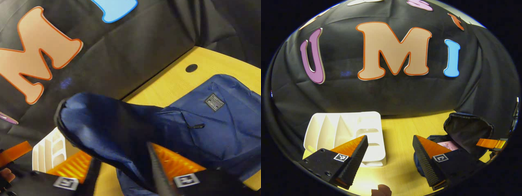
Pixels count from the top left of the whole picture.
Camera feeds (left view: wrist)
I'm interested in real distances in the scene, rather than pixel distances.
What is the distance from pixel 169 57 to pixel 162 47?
0.059 m

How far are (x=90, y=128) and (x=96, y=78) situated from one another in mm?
323

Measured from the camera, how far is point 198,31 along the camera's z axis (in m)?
0.364

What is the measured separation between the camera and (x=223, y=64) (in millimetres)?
309

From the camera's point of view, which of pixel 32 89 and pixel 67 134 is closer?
pixel 67 134

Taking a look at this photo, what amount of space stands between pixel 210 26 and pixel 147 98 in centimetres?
43.7

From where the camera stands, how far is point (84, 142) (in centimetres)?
10.2

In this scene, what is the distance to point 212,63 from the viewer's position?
34.7 centimetres

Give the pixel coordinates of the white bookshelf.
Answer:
(49, 149)

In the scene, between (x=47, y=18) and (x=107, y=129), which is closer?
(x=107, y=129)

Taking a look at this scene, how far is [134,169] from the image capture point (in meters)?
0.107

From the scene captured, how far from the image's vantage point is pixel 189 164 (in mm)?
89

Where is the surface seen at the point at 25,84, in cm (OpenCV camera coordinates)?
(-37.7, -5.4, 31.0)

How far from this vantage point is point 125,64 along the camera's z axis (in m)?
0.404

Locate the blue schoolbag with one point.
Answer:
(226, 123)

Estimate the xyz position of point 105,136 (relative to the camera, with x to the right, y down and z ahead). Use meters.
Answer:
(-0.023, 0.041, 0.112)

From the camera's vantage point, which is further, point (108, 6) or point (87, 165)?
point (108, 6)

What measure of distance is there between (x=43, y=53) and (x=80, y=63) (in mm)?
136

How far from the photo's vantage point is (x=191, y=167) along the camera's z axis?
0.083 meters
